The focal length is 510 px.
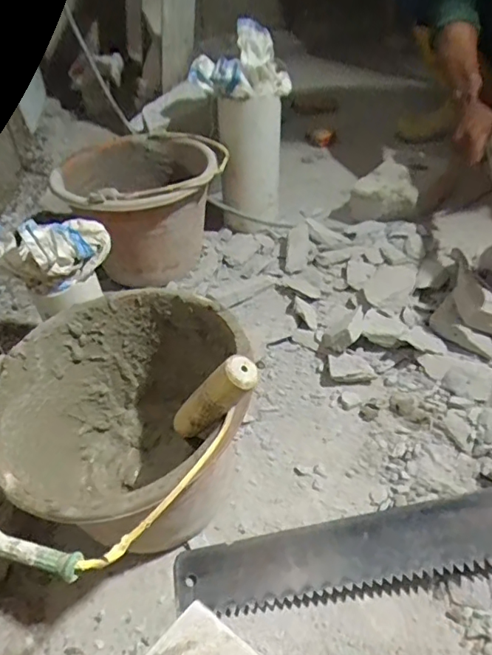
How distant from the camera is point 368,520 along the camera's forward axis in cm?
55.4

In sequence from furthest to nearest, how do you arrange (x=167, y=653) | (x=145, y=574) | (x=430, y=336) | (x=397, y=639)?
1. (x=430, y=336)
2. (x=145, y=574)
3. (x=397, y=639)
4. (x=167, y=653)

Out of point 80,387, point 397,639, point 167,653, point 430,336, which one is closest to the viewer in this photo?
point 167,653

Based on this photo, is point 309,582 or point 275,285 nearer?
point 309,582

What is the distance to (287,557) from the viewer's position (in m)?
0.541

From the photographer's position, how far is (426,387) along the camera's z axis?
71.0cm

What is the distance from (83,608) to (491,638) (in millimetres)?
408

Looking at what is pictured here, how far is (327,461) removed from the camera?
64.2 cm

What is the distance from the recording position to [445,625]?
50.0cm

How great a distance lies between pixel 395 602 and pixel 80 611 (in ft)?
1.080

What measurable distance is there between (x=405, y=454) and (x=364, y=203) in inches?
22.08

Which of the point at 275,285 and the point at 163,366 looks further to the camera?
the point at 275,285

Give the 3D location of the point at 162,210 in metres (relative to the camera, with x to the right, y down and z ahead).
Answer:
(-0.136, -0.191, 0.840)

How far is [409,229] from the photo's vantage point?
1.009 meters

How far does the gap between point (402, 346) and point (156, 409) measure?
0.363 metres

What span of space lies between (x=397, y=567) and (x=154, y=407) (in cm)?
35.1

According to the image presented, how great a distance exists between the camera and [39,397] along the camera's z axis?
580 mm

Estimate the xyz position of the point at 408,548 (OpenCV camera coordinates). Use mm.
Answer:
(167, 227, 529)

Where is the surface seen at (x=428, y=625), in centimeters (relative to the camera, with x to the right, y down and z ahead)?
(17.8, 29.1, 50.1)

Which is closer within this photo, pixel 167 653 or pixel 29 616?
pixel 167 653

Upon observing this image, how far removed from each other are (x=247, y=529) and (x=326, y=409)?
0.199m

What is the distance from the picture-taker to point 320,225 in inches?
40.82

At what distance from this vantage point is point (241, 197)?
102.8 cm
